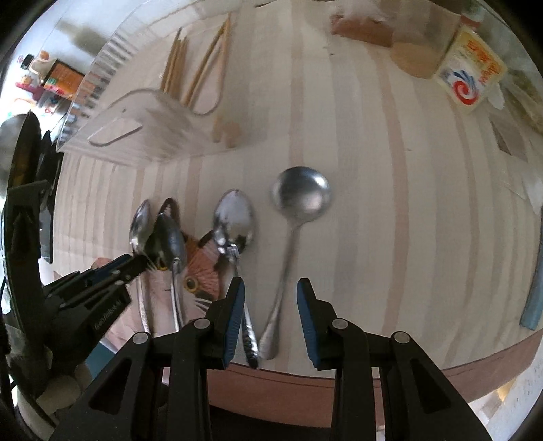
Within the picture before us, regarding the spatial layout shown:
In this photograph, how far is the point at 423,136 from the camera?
0.13 m

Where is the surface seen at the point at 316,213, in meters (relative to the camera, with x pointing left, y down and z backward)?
(-0.032, -0.012, -0.151)

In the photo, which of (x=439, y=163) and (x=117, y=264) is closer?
(x=439, y=163)

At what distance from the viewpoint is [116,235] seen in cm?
20.2

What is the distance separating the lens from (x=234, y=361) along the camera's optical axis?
16.1 centimetres

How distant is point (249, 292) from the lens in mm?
161

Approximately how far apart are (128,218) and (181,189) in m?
0.08

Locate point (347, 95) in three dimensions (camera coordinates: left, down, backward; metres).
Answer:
(-0.065, -0.117, -0.147)

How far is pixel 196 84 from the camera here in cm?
18.2

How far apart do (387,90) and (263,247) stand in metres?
0.18

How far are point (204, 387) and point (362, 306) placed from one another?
0.13 m

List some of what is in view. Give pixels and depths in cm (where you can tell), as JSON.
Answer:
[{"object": "clear plastic organizer", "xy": [152, 111]}, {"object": "round-bowled spoon", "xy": [300, 197], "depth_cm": 15.3}, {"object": "oval spoon", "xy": [233, 217], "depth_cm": 16.6}]

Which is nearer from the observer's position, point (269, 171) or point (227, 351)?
point (227, 351)

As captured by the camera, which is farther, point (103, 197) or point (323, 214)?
point (103, 197)

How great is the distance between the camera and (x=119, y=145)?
0.400ft

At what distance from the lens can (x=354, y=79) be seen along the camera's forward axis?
0.14 metres

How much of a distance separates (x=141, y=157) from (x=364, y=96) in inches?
8.38

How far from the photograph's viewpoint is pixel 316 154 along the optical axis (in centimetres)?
15.2
